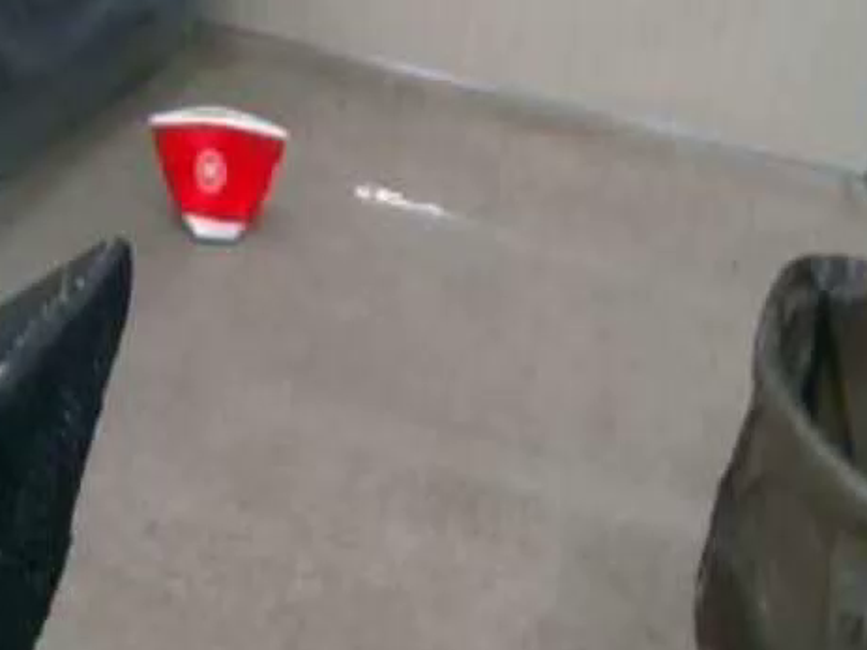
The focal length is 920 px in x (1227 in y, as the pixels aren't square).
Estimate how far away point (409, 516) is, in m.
0.79
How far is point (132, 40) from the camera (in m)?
1.28
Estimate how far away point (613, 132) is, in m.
1.52
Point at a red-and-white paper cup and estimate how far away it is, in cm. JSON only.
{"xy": [216, 150], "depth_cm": 103.6}
